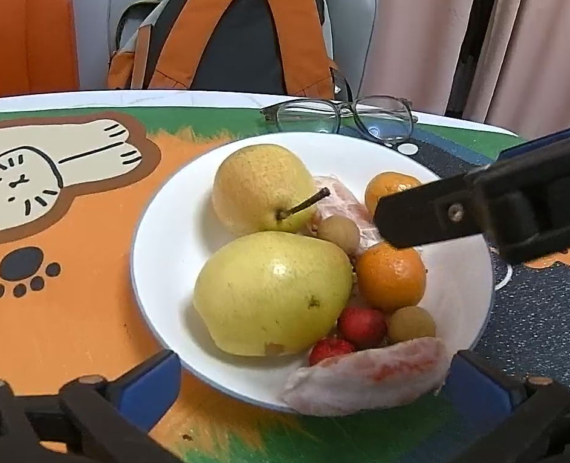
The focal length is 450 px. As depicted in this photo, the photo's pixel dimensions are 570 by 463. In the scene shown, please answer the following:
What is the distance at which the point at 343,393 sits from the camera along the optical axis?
0.553 ft

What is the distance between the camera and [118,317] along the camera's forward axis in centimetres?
25.4

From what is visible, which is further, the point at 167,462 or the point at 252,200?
the point at 252,200

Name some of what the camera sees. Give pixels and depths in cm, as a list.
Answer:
- backpack (231,26): 62.0 cm
- white plate (168,262): 24.8 cm

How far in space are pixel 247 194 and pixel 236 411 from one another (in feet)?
0.372

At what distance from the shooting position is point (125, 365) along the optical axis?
231mm

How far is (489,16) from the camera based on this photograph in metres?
1.339

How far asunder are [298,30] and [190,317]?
51.4 centimetres

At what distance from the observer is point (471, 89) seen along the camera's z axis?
153.4 centimetres

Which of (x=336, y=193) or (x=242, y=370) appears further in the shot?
(x=336, y=193)

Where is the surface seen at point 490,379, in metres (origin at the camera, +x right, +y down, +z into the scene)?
(0.056, 0.041, 0.110)

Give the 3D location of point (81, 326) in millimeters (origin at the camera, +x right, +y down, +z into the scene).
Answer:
(-123, 56, 247)

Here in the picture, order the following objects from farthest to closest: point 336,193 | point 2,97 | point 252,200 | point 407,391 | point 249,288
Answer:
point 2,97 > point 336,193 > point 252,200 > point 249,288 > point 407,391

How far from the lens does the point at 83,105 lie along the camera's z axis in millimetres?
426

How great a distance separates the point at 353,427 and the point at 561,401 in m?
0.152

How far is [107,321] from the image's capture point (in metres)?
0.252

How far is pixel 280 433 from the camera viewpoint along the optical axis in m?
0.209

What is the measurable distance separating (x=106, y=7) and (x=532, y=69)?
140.6 cm
